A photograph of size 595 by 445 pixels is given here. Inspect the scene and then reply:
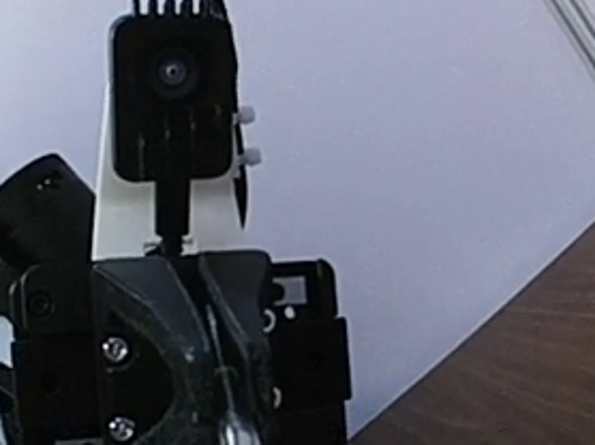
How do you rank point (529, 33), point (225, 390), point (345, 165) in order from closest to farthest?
point (225, 390)
point (345, 165)
point (529, 33)

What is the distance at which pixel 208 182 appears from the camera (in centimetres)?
22.0

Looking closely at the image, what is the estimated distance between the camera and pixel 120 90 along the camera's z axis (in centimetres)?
20.0

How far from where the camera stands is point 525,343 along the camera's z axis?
0.63 meters

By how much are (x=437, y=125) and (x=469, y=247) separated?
0.456ft

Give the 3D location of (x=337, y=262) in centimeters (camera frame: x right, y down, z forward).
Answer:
(4.1, 4.1, 75.3)

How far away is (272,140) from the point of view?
0.74m

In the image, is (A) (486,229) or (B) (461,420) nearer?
(B) (461,420)

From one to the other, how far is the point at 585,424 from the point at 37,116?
0.56 meters

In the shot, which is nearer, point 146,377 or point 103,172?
point 146,377

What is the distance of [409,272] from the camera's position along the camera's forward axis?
0.77m

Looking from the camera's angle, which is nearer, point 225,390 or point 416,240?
point 225,390

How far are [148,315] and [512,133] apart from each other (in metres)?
0.73

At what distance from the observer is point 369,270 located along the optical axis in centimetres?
76.2

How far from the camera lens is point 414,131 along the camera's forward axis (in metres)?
0.79

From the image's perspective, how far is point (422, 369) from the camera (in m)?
0.77

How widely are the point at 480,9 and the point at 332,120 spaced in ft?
0.78

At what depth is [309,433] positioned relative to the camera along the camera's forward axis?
0.21 m

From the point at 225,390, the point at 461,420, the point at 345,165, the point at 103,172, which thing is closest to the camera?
the point at 225,390

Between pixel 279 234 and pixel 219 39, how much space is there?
0.54 metres

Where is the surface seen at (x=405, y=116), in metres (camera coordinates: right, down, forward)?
(0.118, -0.116, 0.783)

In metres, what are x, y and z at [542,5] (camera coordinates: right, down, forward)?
(0.303, -0.273, 0.844)

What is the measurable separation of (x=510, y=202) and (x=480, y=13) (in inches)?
8.80
